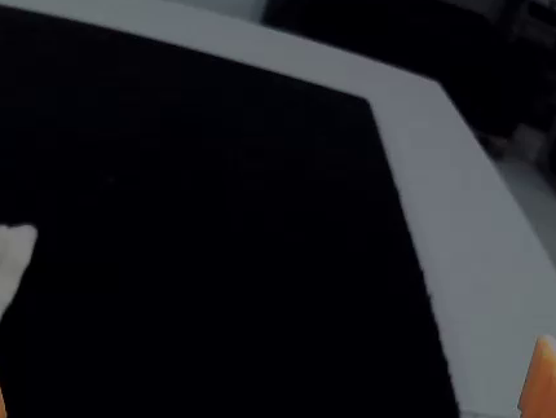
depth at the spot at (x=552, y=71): 3.619 metres
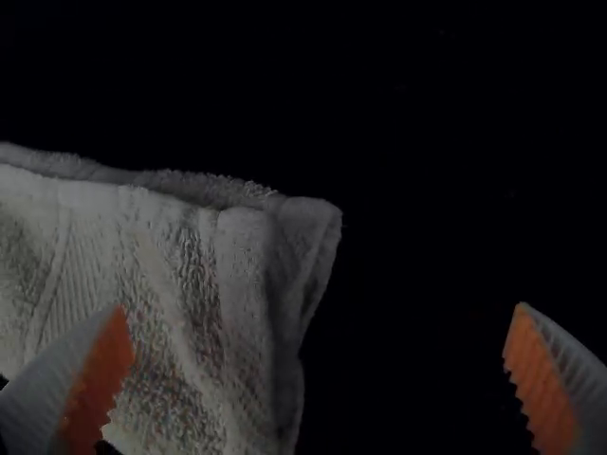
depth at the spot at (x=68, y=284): 0.153 metres
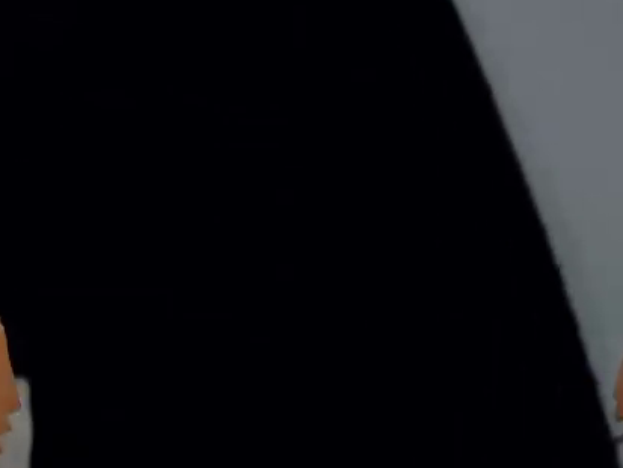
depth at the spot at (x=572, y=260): 0.478 metres
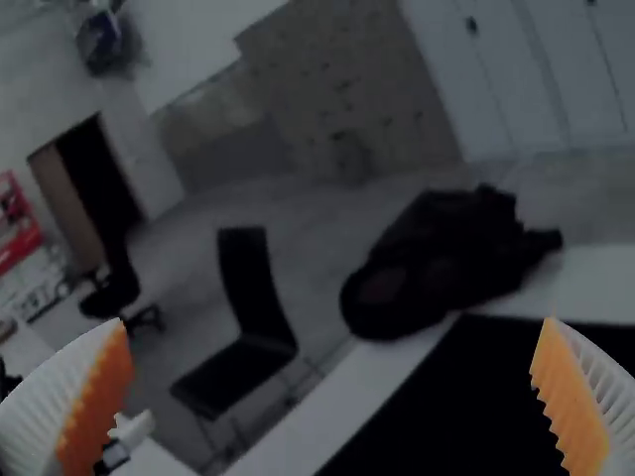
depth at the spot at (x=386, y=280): 1.085 metres
